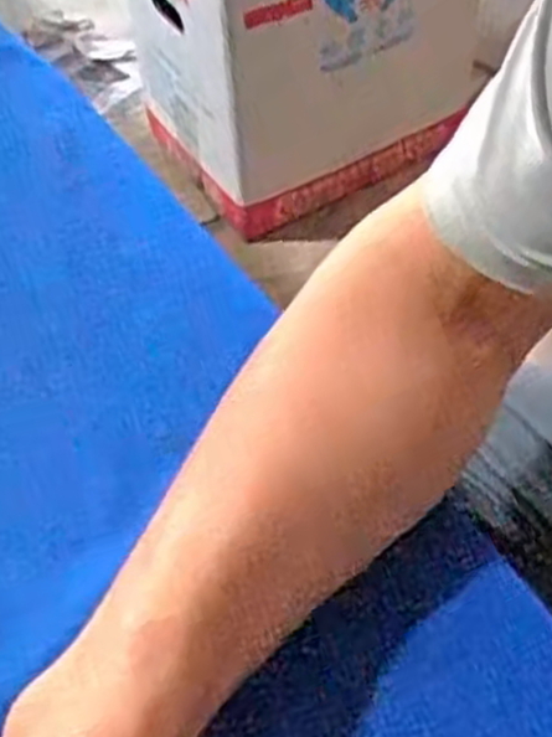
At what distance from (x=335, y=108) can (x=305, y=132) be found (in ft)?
0.16

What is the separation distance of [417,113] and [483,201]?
1.07 metres

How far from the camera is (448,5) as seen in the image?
1.25 metres

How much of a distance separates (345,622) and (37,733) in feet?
0.37

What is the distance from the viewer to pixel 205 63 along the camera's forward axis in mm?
1184

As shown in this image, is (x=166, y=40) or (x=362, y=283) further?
(x=166, y=40)

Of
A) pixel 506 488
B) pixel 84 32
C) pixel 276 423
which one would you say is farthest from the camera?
pixel 84 32

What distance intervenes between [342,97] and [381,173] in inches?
6.56

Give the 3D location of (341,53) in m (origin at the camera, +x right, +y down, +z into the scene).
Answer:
(0.079, -0.382, 1.178)

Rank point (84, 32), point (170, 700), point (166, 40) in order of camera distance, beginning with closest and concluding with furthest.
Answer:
point (170, 700), point (166, 40), point (84, 32)

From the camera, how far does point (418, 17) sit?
1212mm

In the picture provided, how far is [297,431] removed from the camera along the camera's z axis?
36.0 centimetres

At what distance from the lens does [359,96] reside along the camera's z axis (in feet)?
4.11

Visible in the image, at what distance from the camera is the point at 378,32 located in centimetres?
118.5

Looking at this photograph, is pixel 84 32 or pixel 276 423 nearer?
pixel 276 423

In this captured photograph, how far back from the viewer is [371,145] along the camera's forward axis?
133.7cm

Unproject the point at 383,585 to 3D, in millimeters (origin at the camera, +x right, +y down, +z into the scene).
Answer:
(40, 79, 372)

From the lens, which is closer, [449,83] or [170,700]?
[170,700]

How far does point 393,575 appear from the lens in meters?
0.38

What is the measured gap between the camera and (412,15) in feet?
3.91

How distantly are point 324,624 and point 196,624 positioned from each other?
0.06 meters

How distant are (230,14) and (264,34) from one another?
0.07m

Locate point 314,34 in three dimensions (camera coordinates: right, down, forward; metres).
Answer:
(0.044, -0.392, 1.136)
